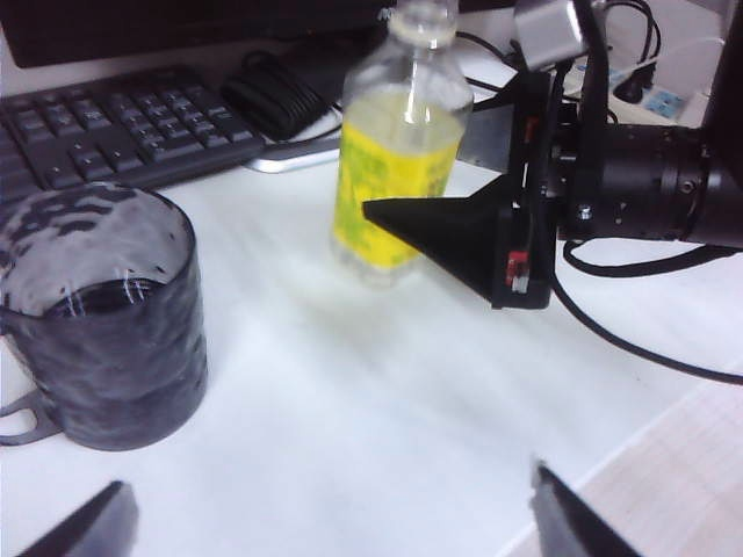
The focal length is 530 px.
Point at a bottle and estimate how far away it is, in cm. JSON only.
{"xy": [409, 93], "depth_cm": 26.4}
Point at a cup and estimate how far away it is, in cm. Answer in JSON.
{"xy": [101, 316], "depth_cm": 17.9}
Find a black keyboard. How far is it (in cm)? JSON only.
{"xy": [148, 130], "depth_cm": 37.7}
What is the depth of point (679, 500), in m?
0.271
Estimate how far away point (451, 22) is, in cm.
25.1
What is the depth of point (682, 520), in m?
0.263
